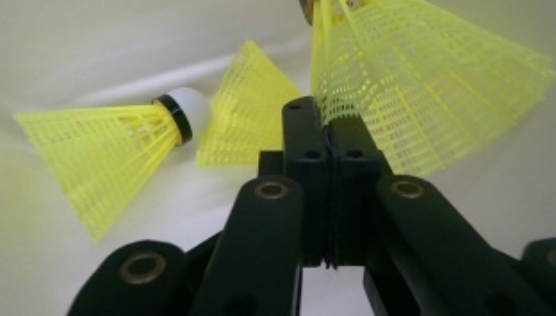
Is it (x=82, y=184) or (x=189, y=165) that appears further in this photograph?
(x=189, y=165)

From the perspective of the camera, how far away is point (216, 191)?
20.8 cm

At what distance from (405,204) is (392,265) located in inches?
0.48

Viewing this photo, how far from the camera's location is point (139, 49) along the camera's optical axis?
0.21m

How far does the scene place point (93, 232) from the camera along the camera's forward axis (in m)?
0.17

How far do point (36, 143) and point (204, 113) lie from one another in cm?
7.3

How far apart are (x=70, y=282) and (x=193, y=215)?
0.07m

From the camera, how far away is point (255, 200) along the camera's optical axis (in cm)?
7.8

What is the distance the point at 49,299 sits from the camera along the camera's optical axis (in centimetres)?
19.4

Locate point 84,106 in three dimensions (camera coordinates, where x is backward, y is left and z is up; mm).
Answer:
(-205, 102, 27)

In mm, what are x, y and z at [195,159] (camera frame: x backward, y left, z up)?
(-209, 44, -1)

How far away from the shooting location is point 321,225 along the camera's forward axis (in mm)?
91

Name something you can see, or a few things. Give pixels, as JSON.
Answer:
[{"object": "yellow shuttlecocks", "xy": [419, 83]}]

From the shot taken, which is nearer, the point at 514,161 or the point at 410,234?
the point at 410,234

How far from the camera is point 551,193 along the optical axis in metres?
0.23

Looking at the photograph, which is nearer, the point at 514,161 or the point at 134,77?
the point at 134,77

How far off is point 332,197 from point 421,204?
0.02 m

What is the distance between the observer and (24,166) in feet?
0.66
